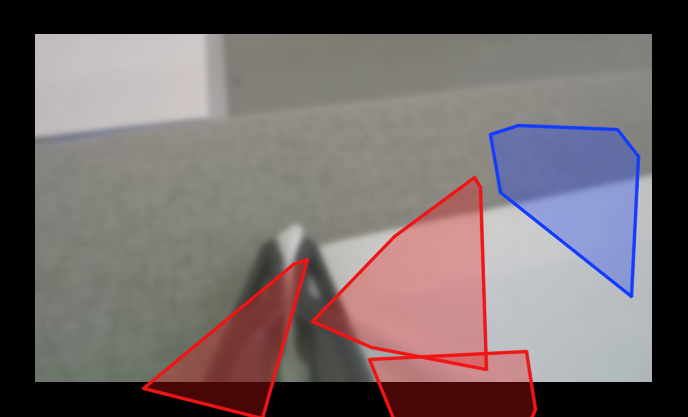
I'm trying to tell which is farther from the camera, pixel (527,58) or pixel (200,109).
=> pixel (527,58)
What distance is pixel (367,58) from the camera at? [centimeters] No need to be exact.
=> 52
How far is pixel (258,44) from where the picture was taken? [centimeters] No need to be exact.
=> 51
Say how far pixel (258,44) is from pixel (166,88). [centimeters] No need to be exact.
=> 23
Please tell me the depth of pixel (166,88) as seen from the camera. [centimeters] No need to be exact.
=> 31
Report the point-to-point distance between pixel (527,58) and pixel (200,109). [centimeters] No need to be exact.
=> 43
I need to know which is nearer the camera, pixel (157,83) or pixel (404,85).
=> pixel (157,83)
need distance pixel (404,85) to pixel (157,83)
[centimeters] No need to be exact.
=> 31
